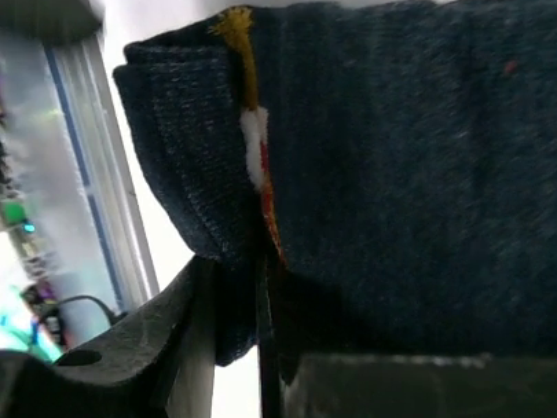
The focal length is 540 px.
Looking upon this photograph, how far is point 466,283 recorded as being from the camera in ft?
0.27

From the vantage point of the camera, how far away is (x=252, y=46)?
0.11m

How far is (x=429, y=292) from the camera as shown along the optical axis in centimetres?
8.8

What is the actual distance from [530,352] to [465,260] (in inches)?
0.60

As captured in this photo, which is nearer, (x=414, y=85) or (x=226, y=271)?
(x=414, y=85)

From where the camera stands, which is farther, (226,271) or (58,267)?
(58,267)

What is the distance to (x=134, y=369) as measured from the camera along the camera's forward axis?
0.07 metres

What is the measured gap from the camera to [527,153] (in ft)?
0.23

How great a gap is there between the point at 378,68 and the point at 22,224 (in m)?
0.82

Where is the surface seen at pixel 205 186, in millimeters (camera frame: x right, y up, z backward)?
(-17, 5, -126)

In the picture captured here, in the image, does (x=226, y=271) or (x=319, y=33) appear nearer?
(x=319, y=33)

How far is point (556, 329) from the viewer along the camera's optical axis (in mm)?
74

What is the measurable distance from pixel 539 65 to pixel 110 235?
288mm

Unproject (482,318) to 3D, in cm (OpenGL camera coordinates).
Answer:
(3.0, -1.6, -8.2)

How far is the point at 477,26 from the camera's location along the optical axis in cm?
7.1

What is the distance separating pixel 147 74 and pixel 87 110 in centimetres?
17.4

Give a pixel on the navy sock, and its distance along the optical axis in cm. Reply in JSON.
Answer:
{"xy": [468, 139], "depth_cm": 7.6}

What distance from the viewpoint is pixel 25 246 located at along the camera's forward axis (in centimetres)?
78.9
